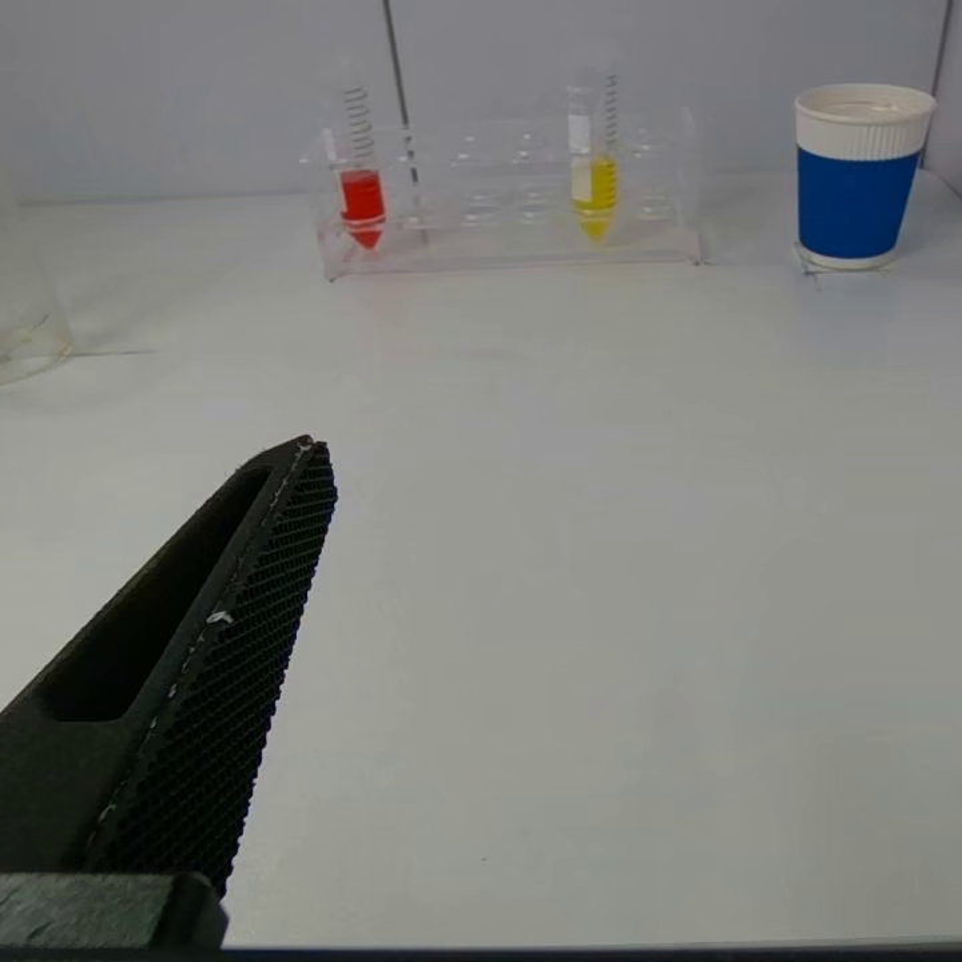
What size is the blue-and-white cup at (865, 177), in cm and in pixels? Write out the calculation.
True span: about 11.0 cm
Opposite edges: (865, 84), (865, 267)
Apparent span = 267 - 84 = 183 px
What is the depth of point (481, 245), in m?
0.555
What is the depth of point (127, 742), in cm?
7.3
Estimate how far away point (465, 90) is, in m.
0.648
